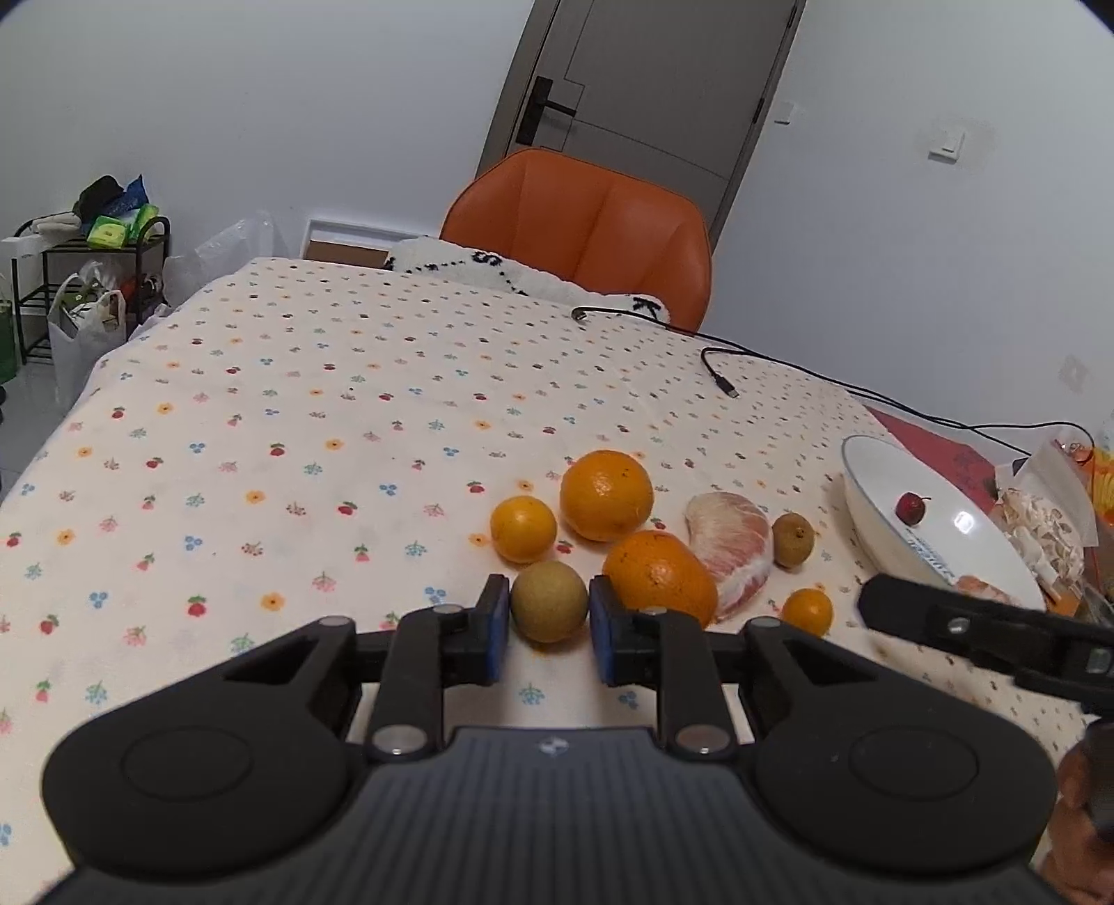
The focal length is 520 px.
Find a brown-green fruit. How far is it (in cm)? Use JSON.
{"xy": [548, 601], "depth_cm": 14.8}
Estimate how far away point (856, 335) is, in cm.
110.9
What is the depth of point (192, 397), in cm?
20.2
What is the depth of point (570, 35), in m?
1.181
